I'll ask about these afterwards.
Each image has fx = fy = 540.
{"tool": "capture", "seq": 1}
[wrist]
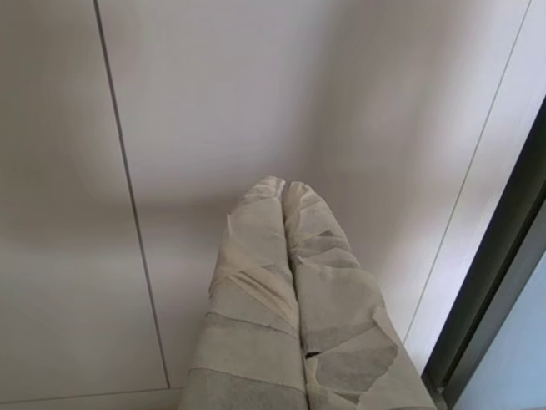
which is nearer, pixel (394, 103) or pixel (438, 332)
Should be pixel (394, 103).

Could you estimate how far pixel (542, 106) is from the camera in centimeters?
Roughly 74 cm.

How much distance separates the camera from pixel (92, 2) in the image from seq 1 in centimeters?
About 52 cm.

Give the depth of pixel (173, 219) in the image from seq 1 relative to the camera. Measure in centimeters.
Roughly 73 cm from the viewpoint.

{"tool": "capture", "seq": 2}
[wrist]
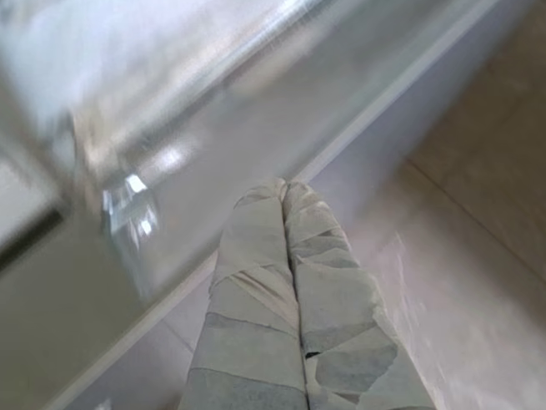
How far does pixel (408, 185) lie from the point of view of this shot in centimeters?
119 cm or so.

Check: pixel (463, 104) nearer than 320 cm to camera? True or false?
true

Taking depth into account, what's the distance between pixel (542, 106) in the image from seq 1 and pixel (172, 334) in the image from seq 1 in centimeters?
~65 cm

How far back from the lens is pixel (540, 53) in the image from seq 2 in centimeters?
Around 137 cm.

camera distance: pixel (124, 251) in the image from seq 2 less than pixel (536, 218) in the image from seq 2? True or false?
true

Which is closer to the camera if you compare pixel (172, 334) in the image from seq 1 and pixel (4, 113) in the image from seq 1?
The nearer one is pixel (4, 113) in the image from seq 1.

